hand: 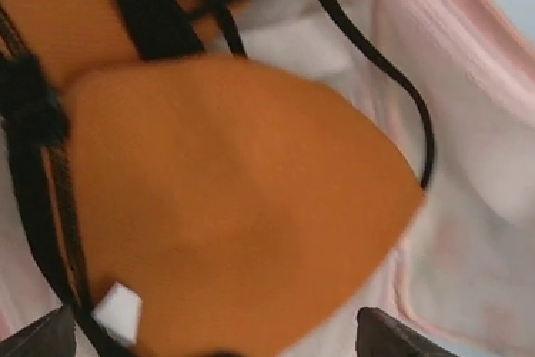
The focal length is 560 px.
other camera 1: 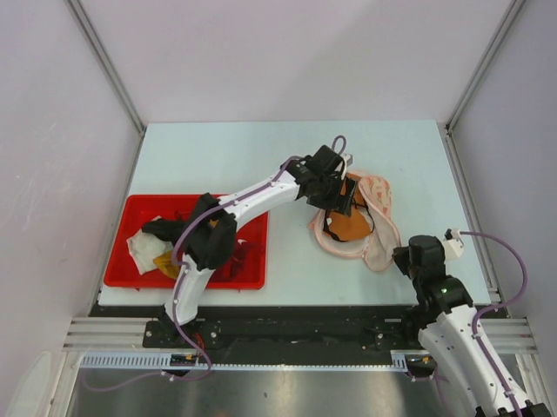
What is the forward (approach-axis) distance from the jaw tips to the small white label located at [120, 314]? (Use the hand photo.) 0.023 metres
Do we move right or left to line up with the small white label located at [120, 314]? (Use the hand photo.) Left
